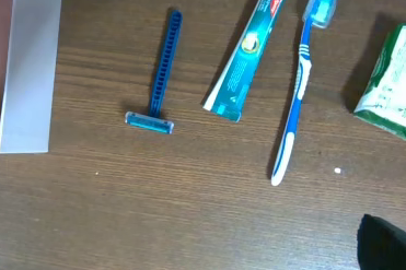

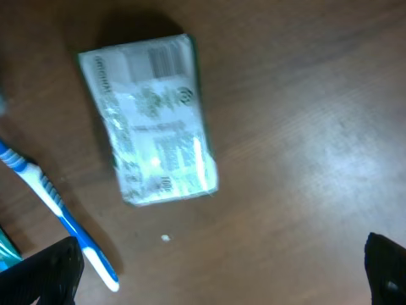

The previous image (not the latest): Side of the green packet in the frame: right.
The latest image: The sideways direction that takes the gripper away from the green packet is right.
